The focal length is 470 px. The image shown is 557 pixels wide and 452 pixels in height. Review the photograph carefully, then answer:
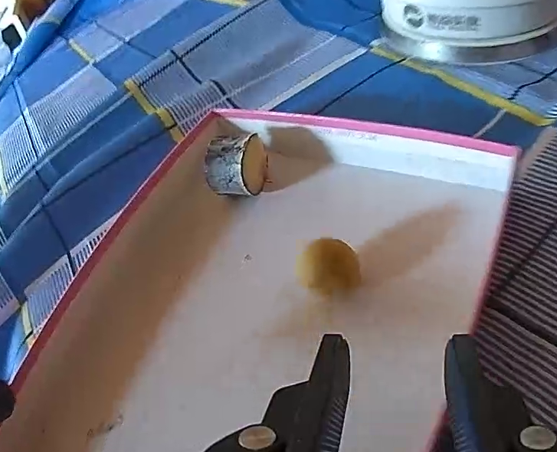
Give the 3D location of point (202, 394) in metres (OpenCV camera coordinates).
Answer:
(-0.036, 0.074, 0.199)

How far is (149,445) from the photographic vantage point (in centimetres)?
19.2

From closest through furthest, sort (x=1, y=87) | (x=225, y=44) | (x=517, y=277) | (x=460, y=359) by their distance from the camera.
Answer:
(x=460, y=359) < (x=517, y=277) < (x=225, y=44) < (x=1, y=87)

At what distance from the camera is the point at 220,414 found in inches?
7.50

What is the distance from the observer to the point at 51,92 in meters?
0.520

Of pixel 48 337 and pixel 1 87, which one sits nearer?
pixel 48 337

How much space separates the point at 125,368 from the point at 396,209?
15.8 cm

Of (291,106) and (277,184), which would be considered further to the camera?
(291,106)

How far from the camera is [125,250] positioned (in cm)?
25.6

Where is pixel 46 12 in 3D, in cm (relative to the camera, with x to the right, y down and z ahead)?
(-42.6, -35.5, 69.1)

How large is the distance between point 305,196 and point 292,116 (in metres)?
0.046

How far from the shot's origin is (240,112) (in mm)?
281

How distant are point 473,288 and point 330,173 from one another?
10.5 cm

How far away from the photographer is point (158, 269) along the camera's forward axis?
256mm

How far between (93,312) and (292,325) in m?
0.113

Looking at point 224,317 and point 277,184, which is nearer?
point 224,317

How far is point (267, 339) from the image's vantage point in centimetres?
20.6

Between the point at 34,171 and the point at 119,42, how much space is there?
0.842ft

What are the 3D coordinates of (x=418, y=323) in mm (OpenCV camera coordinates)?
(57, 41, 186)

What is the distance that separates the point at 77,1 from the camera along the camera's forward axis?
2.350 feet

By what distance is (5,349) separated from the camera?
274 mm

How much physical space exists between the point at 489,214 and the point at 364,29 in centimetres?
22.6

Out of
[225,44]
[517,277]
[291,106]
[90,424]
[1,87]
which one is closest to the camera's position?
[517,277]
